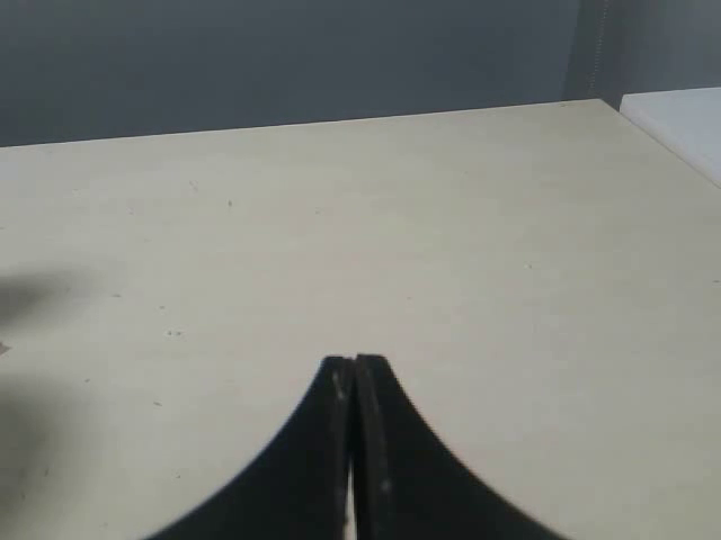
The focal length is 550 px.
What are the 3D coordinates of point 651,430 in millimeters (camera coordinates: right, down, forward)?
(159, 100, 304)

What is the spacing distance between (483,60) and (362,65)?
0.686 feet

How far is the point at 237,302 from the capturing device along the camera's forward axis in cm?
40.9

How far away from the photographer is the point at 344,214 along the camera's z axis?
50.3cm

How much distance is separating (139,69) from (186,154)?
11.93 inches

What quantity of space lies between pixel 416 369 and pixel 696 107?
1.644 feet

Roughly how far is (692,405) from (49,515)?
0.349m

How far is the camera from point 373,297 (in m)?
0.407

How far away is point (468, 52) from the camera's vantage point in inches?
36.30

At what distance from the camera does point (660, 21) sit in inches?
32.35

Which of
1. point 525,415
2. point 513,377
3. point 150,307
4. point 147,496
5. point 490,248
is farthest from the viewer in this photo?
point 490,248

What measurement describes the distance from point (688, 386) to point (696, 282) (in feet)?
0.345

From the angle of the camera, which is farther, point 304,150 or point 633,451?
point 304,150

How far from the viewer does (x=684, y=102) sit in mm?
639

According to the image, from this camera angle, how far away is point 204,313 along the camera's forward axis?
0.402 meters

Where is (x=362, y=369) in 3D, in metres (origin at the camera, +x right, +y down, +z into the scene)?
(0.001, 0.024, 0.108)

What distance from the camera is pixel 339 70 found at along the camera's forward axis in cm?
89.3

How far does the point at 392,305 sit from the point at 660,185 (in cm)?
29.7

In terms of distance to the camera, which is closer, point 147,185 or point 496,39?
point 147,185

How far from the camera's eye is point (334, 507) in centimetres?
6.5

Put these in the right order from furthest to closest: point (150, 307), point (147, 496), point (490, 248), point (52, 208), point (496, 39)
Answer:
point (496, 39), point (52, 208), point (490, 248), point (150, 307), point (147, 496)

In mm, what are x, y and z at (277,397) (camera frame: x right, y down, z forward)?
(-49, 91, 336)
